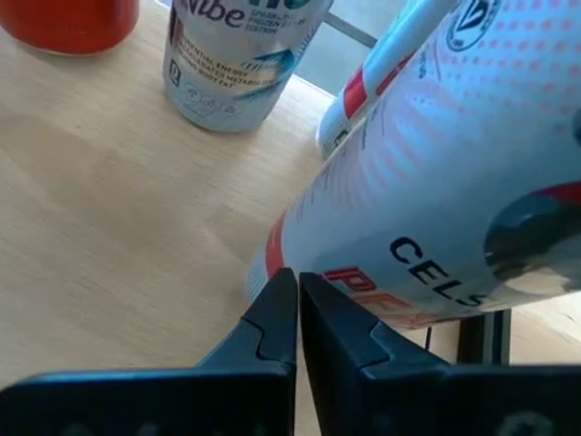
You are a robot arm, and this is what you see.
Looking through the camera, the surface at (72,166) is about 16.0 cm away.
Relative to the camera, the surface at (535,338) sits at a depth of 24.0 cm.
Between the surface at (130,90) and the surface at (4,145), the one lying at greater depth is the surface at (130,90).
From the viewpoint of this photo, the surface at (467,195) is 7.1 cm away.
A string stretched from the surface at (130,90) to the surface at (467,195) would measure 16.4 cm.
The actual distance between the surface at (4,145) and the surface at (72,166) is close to 2.7 cm.
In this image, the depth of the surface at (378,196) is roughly 8.7 cm.
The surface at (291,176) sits 19.8 cm from the camera.
